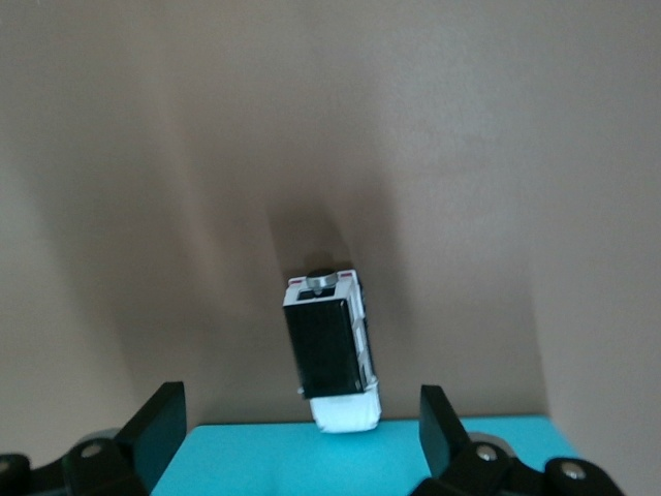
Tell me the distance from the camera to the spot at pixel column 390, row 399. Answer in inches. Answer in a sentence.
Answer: The camera sees the spot at pixel column 390, row 399 at a depth of 12.7 in.
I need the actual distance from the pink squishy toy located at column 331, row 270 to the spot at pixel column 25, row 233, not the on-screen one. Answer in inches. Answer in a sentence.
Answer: I can't tell, because I don't see any pink squishy toy.
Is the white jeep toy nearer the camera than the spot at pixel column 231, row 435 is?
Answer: Yes.
